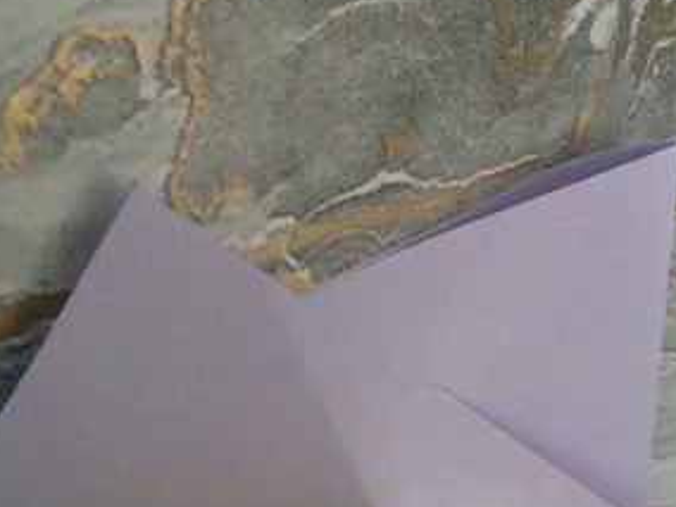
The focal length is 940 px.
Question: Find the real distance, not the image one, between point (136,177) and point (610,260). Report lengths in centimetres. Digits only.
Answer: 5.7

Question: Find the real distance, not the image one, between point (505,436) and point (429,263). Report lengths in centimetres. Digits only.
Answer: 2.2

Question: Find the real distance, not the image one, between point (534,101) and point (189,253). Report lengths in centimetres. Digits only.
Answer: 3.8

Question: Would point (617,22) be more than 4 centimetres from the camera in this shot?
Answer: Yep

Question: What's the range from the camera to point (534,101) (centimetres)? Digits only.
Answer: 8.6

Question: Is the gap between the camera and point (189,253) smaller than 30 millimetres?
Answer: Nope

